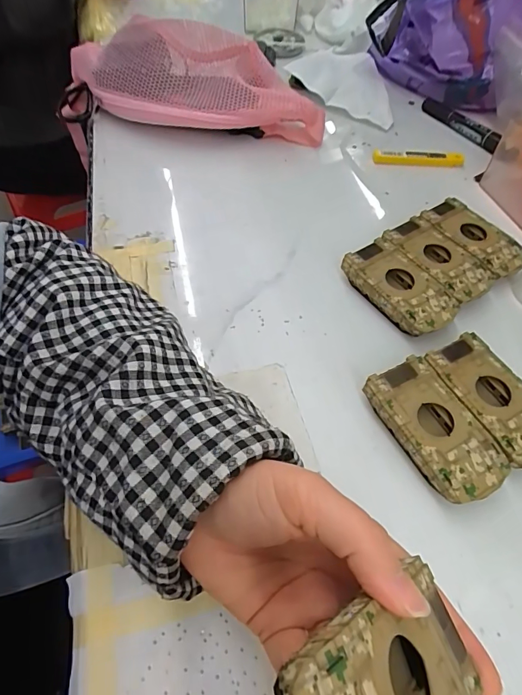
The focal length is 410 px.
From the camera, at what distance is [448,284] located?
34.4cm

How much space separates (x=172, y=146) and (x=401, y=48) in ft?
1.142

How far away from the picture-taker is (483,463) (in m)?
0.260

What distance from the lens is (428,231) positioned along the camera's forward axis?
0.376 metres

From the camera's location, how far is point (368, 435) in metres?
0.290

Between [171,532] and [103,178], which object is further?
[103,178]

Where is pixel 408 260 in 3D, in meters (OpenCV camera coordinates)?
(0.127, -0.075, 0.357)

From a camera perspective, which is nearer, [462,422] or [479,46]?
[462,422]

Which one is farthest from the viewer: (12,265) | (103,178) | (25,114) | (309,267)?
(25,114)

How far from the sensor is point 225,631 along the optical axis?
0.225 m

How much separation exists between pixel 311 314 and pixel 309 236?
0.348 ft

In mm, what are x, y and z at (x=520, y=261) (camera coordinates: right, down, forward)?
(231, -76, 367)

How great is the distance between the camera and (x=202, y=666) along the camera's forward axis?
0.215 meters

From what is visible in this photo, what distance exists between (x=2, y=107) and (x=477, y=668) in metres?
0.916

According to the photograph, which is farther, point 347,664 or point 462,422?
point 462,422

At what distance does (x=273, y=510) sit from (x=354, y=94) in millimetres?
550

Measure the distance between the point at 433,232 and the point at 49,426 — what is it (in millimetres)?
347

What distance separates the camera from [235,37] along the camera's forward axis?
465mm

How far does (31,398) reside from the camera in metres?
0.231

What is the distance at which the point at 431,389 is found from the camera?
0.939 feet

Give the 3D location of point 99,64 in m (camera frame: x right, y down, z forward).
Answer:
(-0.186, -0.327, 0.475)

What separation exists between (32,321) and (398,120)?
51.9 cm

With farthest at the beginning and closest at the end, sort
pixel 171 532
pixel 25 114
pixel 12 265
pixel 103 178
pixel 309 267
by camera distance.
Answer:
pixel 25 114, pixel 103 178, pixel 309 267, pixel 12 265, pixel 171 532
